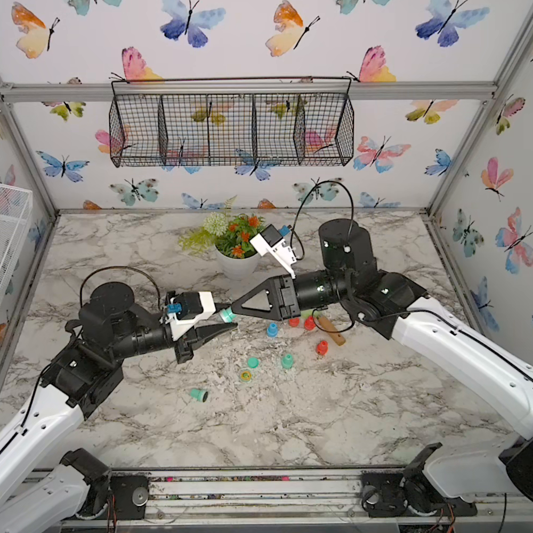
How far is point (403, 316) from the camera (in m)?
0.518
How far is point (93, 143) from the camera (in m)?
1.080
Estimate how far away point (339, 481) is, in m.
0.780
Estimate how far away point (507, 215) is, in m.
0.953
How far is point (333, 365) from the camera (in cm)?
92.2
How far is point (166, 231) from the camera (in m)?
1.193
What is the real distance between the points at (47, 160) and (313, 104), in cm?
73.4
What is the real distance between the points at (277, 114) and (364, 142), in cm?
27.7
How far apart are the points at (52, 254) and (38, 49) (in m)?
0.528
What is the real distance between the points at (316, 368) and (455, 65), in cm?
76.8
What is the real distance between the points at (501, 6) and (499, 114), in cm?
24.8
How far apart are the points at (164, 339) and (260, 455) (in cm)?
39.2
